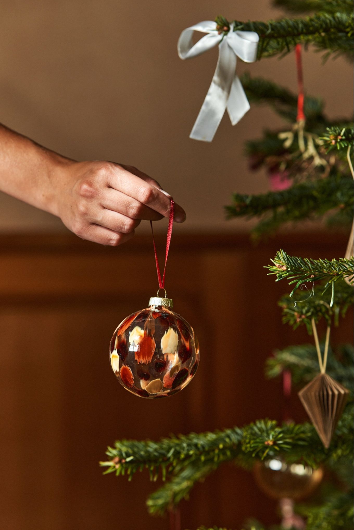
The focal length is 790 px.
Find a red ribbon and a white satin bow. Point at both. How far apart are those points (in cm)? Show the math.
Red ribbon: pixel (167, 245), depth ≈ 66.9 cm
White satin bow: pixel (222, 76), depth ≈ 72.5 cm
Gap across the image ≈ 16.5 cm
Depth gap = 72.5 - 66.9 = 5.6 cm
Distance = sqrt(gap across the image^2 + depth gap^2) = sqrt(16.5^2 + 5.6^2) = 17.4 cm
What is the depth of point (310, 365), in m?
0.927
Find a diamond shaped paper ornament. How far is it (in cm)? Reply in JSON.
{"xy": [324, 405], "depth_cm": 71.6}
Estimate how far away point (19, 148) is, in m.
0.703
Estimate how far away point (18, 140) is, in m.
0.706
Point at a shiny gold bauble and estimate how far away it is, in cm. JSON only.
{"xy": [286, 478], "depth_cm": 97.0}
